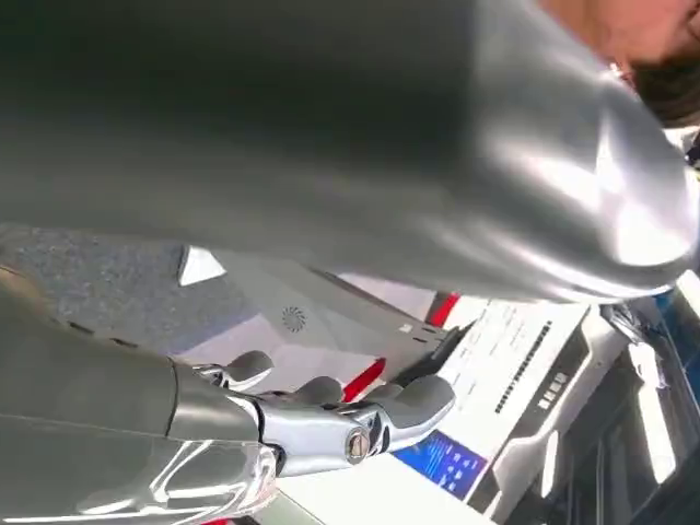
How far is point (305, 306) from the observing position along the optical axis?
1.572 metres

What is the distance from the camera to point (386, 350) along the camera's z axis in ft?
4.850

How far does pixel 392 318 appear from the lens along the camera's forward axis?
5.158 feet

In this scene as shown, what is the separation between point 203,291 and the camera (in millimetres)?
2010

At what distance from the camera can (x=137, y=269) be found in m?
1.638

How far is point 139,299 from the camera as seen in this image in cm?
170.8

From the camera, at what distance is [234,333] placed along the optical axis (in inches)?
93.53

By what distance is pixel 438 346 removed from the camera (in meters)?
1.442

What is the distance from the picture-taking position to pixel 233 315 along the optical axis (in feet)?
7.548
